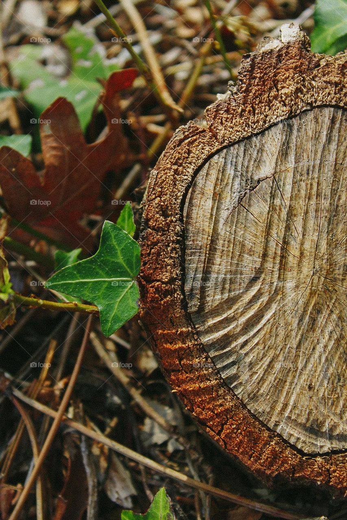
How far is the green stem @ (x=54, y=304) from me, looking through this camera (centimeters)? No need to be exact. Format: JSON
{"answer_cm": 24}

